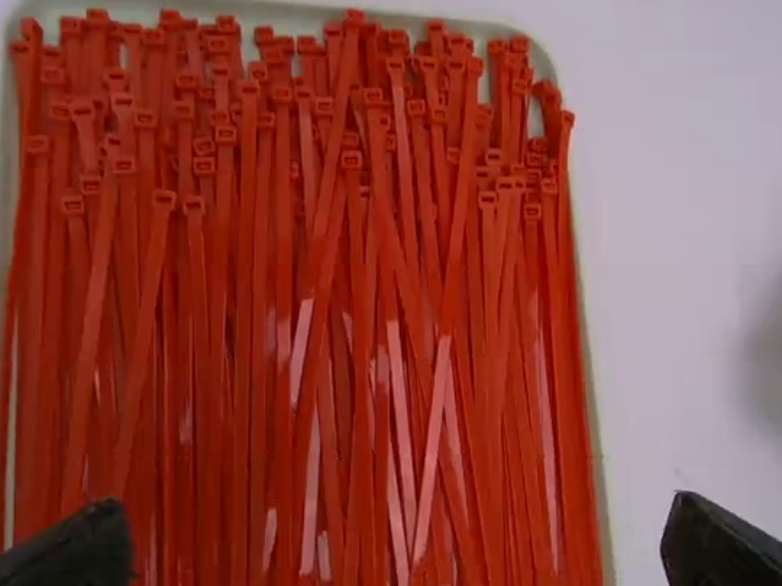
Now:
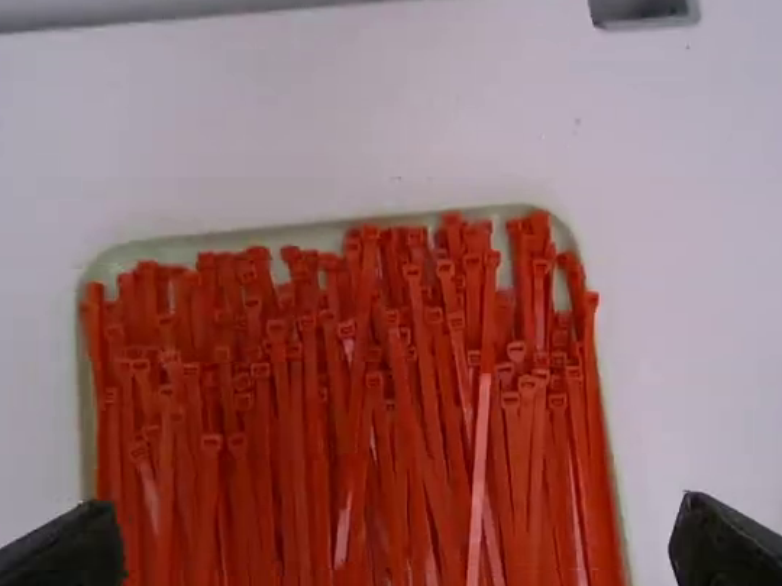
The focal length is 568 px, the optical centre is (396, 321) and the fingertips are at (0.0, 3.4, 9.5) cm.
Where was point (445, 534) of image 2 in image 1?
[414, 331]
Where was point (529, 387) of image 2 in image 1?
[507, 189]
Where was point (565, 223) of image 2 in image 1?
[543, 51]
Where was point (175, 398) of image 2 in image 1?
[124, 149]
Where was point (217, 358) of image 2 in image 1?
[177, 116]
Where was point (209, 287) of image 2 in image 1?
[170, 50]
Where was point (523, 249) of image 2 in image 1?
[503, 67]
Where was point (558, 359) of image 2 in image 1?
[533, 175]
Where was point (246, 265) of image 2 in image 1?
[215, 35]
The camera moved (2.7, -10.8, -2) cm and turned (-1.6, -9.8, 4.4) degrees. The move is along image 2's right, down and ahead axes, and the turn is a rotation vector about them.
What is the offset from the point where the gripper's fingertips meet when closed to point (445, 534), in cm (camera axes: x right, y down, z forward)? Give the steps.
Match in image 1: (414, 331)
Lens distortion: small
Corrected for the turn = (414, 331) rotated by (1.6, 9.8, -4.4) degrees = (513, 310)
Disparity in y = 310 - 534 = -224 px
Pixels from centre = 310 - 321 = -11 px
Depth = (focal length * move down - pixels from centre * move ahead) / disparity = (568 * (-10.8) - (-11) * (-2)) / (-224) = (-6134.4 - 22) / (-224) = -6156.4 / (-224) = 27.5 cm
Right of the camera = (x - centre x) * depth / focal length = (445 - 396) * 27.5 / 568 = 2.4 cm
Down from the camera = (y - centre y) * depth / focal length = (534 - 321) * 27.5 / 568 = 10.3 cm
Offset = (right, down, depth) - fingertips = (2.4, 10.3, 27.5) - (0.0, 3.4, 9.5) = (2.4, 6.9, 18.0) cm
Between the fingers? no
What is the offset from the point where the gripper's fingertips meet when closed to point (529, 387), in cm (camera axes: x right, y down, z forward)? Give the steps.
Match in image 1: (507, 189)
Lens distortion: small
Corrected for the turn = (507, 189) rotated by (1.6, 9.8, -4.4) degrees = (602, 153)
Disparity in y = 153 - 387 = -234 px
Pixels from centre = 153 - 321 = -168 px
Depth = (focal length * move down - pixels from centre * move ahead) / disparity = (568 * (-10.8) - (-168) * (-2)) / (-234) = (-6134.4 - 336) / (-234) = -6470.4 / (-234) = 27.7 cm
Right of the camera = (x - centre x) * depth / focal length = (529 - 396) * 27.7 / 568 = 6.5 cm
Down from the camera = (y - centre y) * depth / focal length = (387 - 321) * 27.7 / 568 = 3.2 cm
Offset = (right, down, depth) - fingertips = (6.5, 3.2, 27.7) - (0.0, 3.4, 9.5) = (6.5, -0.2, 18.2) cm
Between the fingers? no
